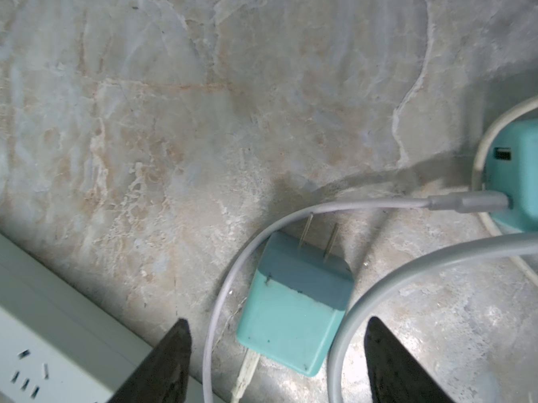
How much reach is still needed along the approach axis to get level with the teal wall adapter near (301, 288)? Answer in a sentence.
Only counting the approach direction, the teal wall adapter near (301, 288) is forward of the fingertip plane by 2.4 cm.
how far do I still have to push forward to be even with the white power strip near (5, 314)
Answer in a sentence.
The gripper's remaining advance to be level with the white power strip near (5, 314) is 3.0 cm.
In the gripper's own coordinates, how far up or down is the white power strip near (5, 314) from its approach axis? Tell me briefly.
Go 3.1 cm down.
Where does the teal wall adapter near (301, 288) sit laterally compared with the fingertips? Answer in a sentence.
The left/right displacement of the teal wall adapter near (301, 288) relative to the tool tip is 1.2 cm right.
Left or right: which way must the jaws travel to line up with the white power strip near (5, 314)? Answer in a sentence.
To bring the tool in line with the white power strip near (5, 314), nudge it left.
